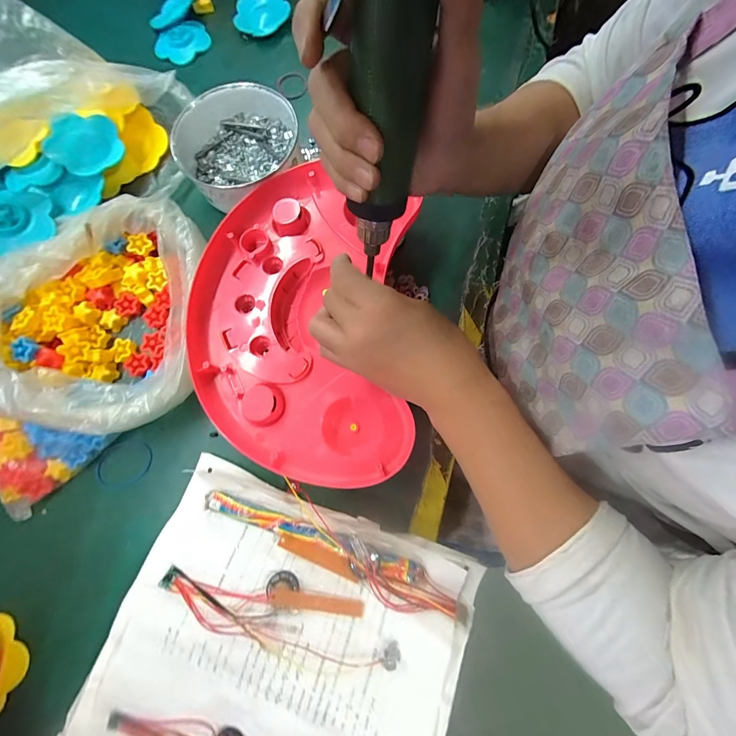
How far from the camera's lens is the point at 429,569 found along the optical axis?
30.9cm

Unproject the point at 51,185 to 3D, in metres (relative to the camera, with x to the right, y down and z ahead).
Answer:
(-0.358, -0.206, 0.381)

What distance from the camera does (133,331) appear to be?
1.276ft

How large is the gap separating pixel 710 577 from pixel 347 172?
29.7cm

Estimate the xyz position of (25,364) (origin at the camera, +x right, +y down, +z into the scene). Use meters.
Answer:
(-0.344, -0.003, 0.339)

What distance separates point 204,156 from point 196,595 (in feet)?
1.587

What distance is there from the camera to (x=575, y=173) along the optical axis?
210 millimetres

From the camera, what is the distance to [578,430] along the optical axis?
0.662ft

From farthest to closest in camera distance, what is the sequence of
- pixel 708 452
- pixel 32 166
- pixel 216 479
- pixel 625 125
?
pixel 32 166 → pixel 216 479 → pixel 625 125 → pixel 708 452

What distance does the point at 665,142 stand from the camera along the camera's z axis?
6.26 inches

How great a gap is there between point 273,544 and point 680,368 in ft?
1.071

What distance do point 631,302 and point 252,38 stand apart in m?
0.608

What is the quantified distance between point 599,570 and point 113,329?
49.1 cm

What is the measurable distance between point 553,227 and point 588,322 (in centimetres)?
7.4

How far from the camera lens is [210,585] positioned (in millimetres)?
298

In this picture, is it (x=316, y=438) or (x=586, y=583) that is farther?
(x=316, y=438)

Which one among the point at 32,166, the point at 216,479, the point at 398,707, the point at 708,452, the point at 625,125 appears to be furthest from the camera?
the point at 32,166

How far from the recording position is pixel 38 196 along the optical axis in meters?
0.371

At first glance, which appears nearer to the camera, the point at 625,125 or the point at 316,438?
the point at 625,125

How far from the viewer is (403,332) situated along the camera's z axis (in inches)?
8.70

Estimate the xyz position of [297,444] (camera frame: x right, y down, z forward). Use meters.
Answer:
(-0.066, 0.072, 0.319)

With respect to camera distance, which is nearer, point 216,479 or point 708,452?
point 708,452

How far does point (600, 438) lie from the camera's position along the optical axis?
0.185 meters
